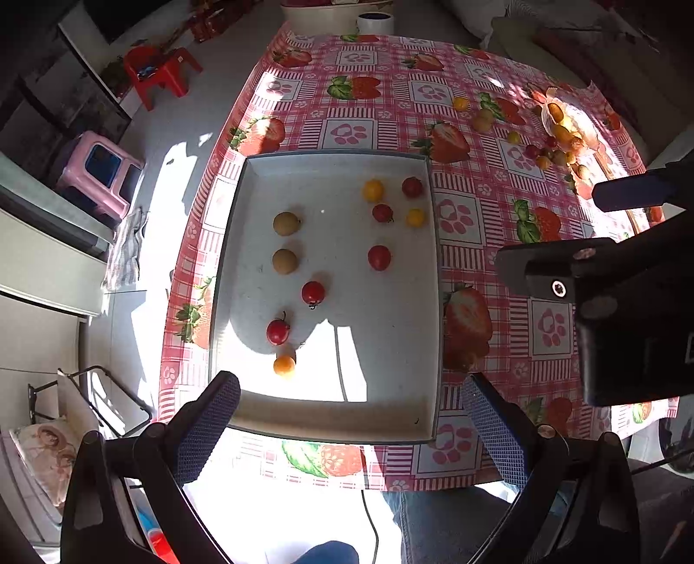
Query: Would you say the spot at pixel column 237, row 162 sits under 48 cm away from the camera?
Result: Yes.
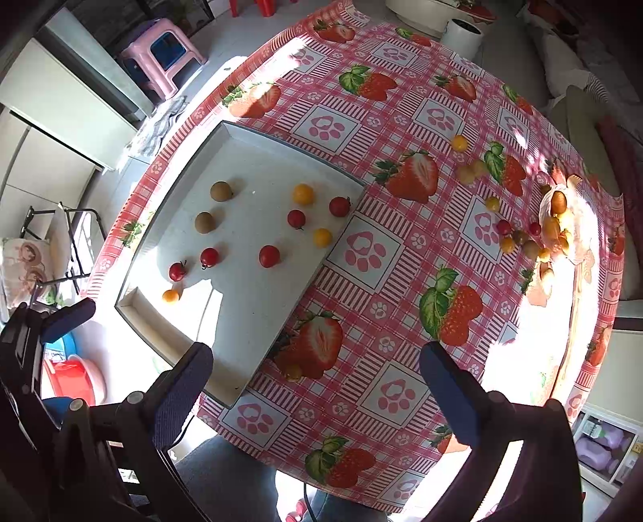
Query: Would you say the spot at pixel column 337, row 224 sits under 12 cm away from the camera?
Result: No.
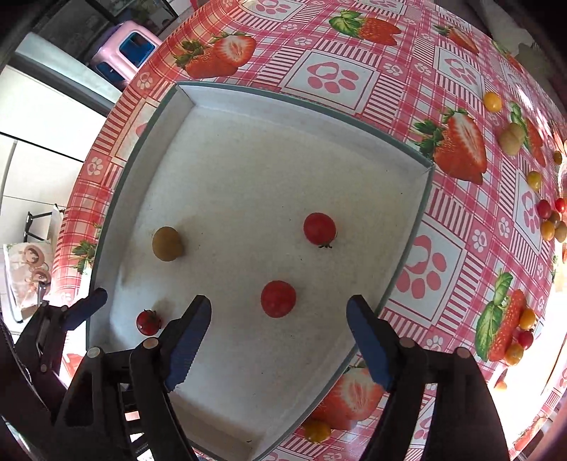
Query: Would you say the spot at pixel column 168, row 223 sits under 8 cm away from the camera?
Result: No.
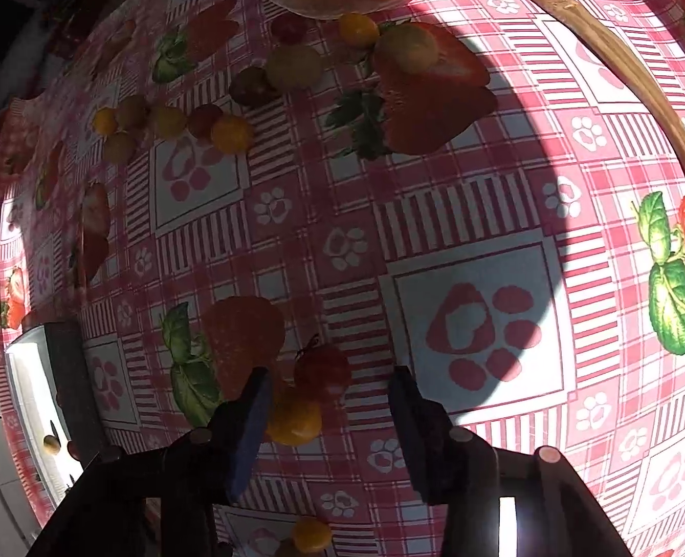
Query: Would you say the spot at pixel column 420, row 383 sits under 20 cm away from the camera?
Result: Yes.
